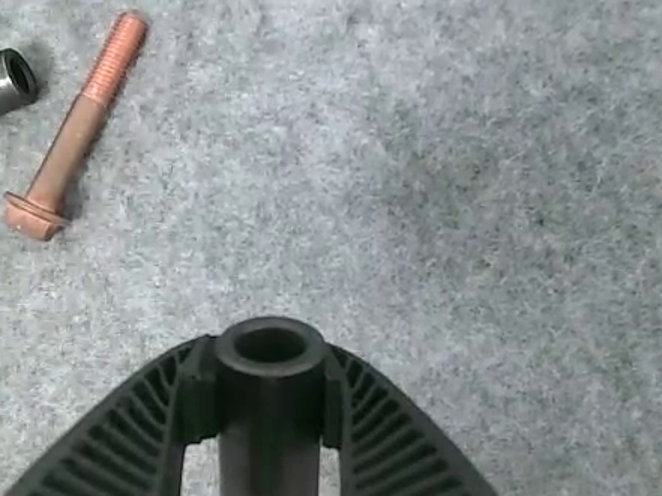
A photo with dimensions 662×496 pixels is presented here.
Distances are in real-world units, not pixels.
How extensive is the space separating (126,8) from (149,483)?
0.17 meters

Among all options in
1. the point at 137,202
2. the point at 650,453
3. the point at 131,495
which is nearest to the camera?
the point at 131,495

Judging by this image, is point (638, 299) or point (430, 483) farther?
point (638, 299)

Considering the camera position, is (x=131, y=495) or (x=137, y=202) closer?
(x=131, y=495)

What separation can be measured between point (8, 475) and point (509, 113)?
0.636 ft

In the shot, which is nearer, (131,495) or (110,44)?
(131,495)

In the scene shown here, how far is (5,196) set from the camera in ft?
0.67

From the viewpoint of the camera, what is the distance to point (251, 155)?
0.21 metres

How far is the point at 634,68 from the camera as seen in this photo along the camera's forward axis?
0.638 feet

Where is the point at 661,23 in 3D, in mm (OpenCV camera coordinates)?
(92, -63, 194)

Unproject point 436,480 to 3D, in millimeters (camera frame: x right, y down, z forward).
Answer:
(14, 31, 92)

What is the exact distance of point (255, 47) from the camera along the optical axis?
0.685 ft

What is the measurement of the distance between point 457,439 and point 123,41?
0.15m

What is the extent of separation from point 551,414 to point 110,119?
6.31 inches

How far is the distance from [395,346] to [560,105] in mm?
84

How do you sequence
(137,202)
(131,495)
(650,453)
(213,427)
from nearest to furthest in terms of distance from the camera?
1. (131,495)
2. (213,427)
3. (650,453)
4. (137,202)

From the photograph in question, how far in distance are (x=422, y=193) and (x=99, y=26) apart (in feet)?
0.38

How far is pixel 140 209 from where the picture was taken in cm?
21.2

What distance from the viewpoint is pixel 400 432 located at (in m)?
0.10

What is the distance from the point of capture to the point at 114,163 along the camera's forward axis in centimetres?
21.3

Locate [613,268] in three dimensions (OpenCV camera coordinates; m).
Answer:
(0.079, 0.006, 0.193)

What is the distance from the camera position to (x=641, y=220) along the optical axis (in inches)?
7.58

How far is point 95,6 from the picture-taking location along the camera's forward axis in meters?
0.22
